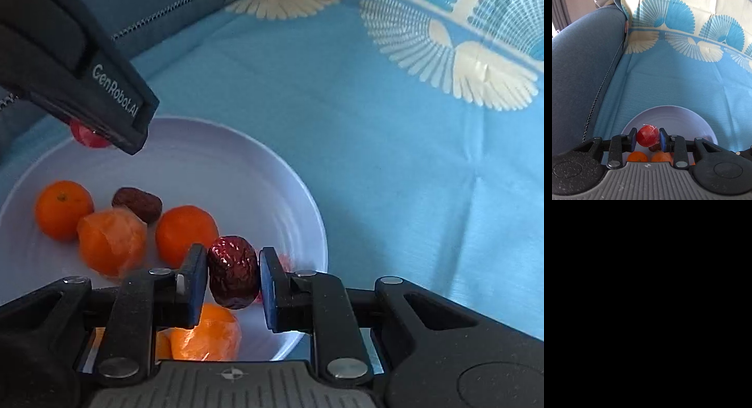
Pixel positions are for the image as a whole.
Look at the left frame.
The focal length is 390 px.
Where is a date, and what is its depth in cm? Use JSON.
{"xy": [233, 271], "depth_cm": 12.7}
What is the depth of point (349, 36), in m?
0.440
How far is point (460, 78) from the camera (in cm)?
39.9
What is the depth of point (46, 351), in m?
0.058
